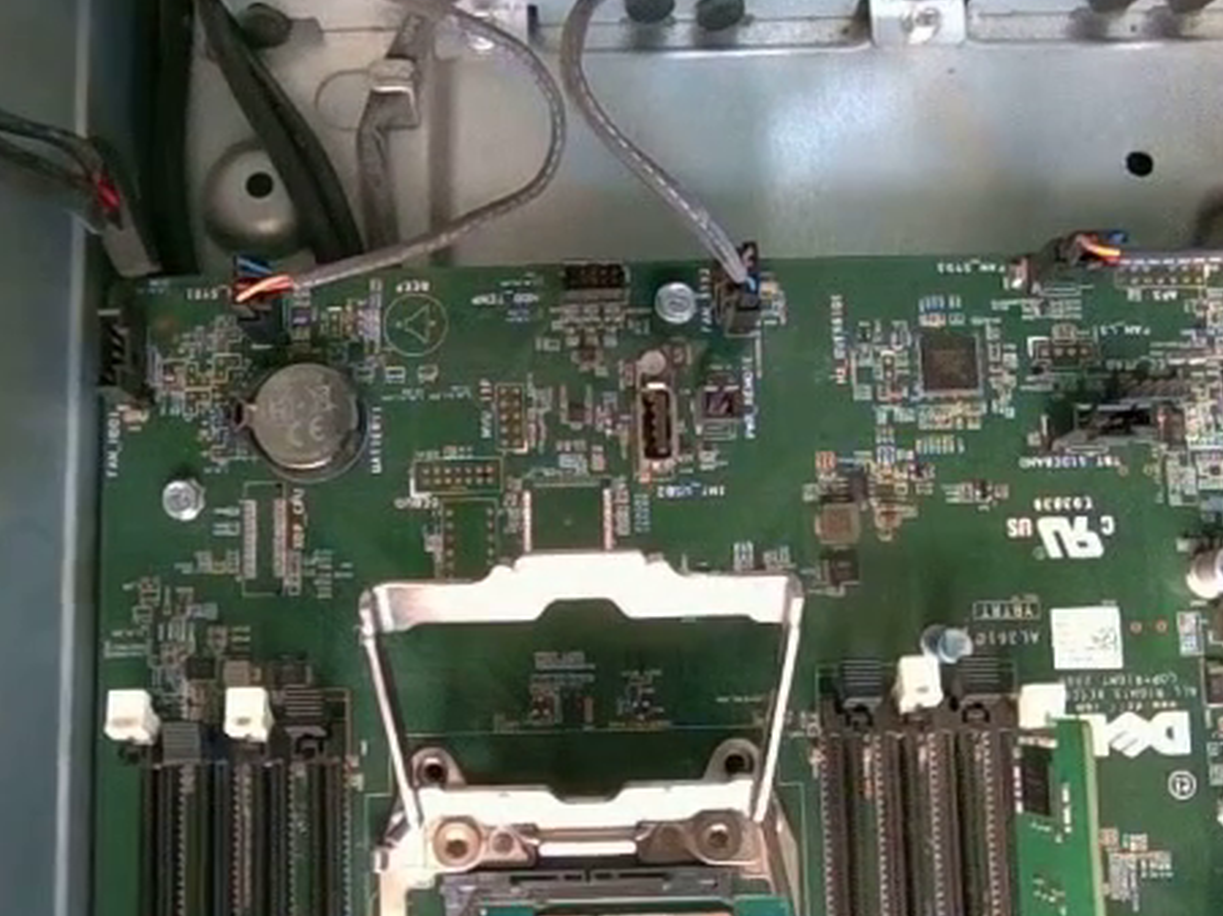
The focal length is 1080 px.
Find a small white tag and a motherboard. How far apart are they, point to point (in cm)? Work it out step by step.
Small white tag: at (1085, 629), depth ≈ 20.0 cm
Motherboard: at (1189, 803), depth ≈ 19.7 cm
Difference across the image ≈ 3.7 cm
Depth difference = 20.0 − 19.7 = 0.3 cm
Straight-line distance = √(difference across the image² + depth difference²) = √(3.7² + 0.3²) = 3.7 cm
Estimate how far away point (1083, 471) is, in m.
0.203
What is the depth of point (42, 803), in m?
0.184
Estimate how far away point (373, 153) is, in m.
0.224
